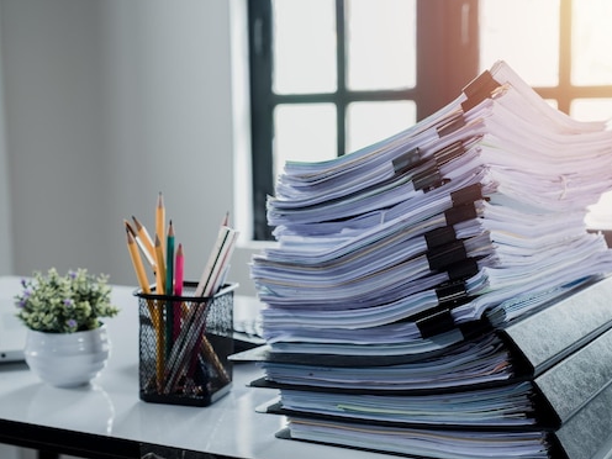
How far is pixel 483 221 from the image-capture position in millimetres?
736

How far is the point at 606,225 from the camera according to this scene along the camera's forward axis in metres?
2.11

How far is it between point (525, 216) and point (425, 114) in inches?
57.8

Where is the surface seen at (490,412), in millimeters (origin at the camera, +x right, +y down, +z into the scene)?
(153, 152, 737)

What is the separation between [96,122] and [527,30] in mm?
1278

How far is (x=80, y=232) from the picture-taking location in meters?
2.73

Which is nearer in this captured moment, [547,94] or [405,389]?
[405,389]

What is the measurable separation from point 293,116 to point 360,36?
0.96 feet

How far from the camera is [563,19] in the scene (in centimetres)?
208

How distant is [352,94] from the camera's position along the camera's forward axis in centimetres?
241

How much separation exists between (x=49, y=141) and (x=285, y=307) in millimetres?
2107

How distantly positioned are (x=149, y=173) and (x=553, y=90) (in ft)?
3.80

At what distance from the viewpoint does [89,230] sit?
271cm

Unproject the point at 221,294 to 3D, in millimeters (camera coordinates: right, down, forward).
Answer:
(-91, 70, 957)

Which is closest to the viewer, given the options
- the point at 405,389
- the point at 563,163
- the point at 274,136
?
the point at 405,389

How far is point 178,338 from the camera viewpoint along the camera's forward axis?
94cm

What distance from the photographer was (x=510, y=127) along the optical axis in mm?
798

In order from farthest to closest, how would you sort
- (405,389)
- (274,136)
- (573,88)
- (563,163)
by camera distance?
(274,136), (573,88), (563,163), (405,389)

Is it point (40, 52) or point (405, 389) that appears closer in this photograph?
point (405, 389)

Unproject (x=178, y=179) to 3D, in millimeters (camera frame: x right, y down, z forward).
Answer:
(-364, -142, 2538)

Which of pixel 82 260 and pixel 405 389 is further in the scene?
pixel 82 260

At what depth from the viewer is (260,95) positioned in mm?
2516

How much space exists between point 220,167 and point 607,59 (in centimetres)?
105
